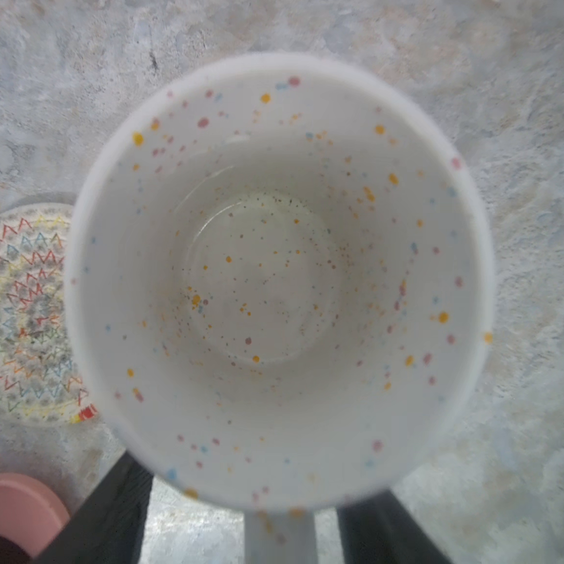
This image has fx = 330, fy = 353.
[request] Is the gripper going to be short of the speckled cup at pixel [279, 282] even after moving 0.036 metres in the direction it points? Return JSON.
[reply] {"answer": true}
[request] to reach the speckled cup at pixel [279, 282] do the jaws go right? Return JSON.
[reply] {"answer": true}
